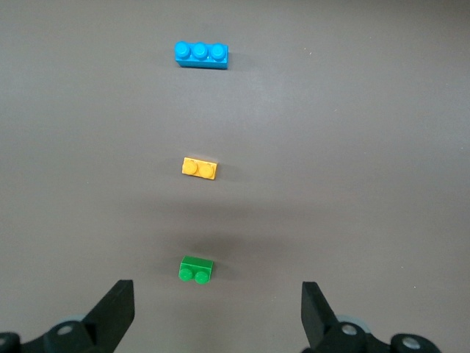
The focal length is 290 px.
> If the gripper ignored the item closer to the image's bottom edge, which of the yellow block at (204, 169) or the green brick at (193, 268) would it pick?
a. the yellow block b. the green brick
a
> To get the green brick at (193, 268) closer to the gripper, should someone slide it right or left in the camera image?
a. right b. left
a
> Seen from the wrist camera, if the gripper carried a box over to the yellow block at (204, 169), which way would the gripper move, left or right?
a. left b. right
a
